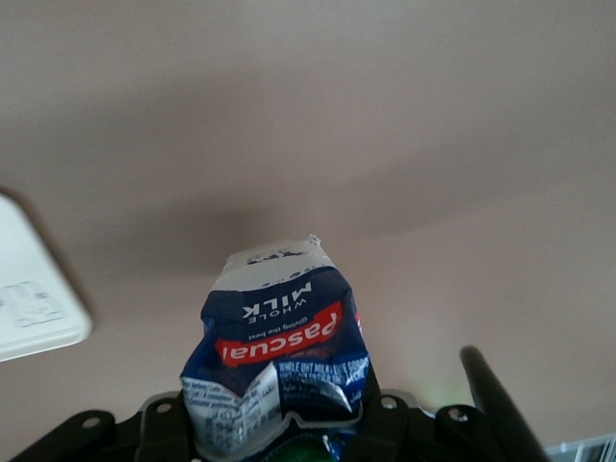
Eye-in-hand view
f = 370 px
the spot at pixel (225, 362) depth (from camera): 11 cm
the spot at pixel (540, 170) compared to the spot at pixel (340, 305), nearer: The spot at pixel (340, 305)
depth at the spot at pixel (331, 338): 11 cm
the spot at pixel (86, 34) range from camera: 34 cm
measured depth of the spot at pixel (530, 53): 39 cm
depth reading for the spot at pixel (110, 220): 42 cm
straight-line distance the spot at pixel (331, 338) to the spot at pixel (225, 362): 3 cm
